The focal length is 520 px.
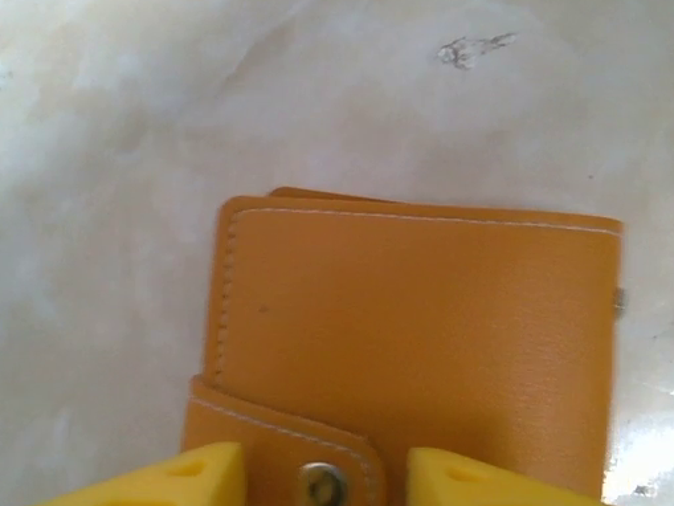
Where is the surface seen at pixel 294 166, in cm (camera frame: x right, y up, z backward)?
(-1.0, 2.0, -12.0)

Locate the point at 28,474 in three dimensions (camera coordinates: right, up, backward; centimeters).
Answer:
(-7.4, -5.3, -11.9)

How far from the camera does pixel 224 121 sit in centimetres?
12.3

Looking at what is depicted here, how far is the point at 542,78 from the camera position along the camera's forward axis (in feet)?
0.38

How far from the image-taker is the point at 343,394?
0.307 feet

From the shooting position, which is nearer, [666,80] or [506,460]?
[506,460]

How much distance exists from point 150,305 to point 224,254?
0.03m

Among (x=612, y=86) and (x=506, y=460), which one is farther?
(x=612, y=86)

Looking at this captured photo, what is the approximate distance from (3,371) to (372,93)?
4.37 inches

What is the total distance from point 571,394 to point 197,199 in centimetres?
8.8

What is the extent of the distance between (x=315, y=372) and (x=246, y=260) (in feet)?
0.08

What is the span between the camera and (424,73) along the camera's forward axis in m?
0.12

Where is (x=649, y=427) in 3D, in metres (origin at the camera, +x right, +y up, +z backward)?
(0.063, -0.035, -0.104)

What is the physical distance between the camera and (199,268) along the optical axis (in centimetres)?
12.0

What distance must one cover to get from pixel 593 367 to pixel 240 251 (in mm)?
68

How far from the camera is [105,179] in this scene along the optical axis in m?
0.13

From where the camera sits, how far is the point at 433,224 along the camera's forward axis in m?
0.10

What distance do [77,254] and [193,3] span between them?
0.07 meters

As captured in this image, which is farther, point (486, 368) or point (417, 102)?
point (417, 102)

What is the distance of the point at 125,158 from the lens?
125 mm

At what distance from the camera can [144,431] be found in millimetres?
117
